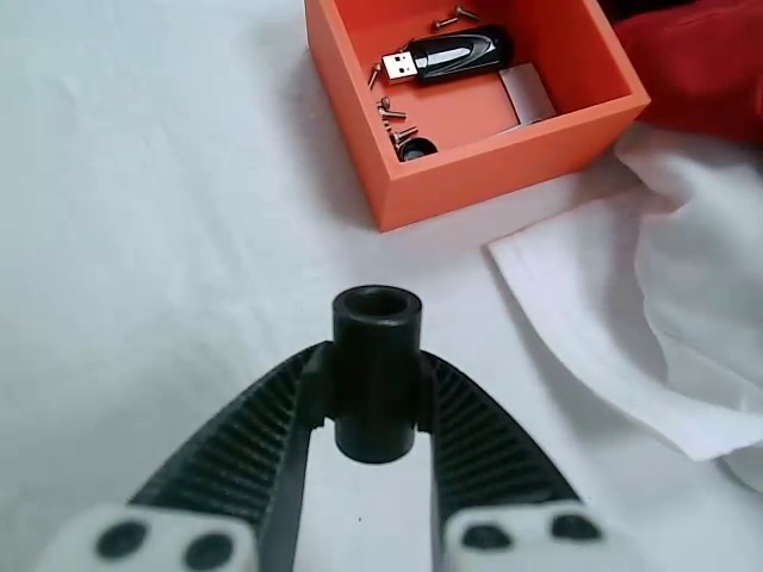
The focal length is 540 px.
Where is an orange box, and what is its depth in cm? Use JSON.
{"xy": [513, 167], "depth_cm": 21.2}
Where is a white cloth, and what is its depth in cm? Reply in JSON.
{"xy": [692, 346], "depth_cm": 20.2}
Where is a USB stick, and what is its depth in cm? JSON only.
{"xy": [447, 54], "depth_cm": 24.1}
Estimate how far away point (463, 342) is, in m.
0.220
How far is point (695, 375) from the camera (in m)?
0.204
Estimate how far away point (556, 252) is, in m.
0.234
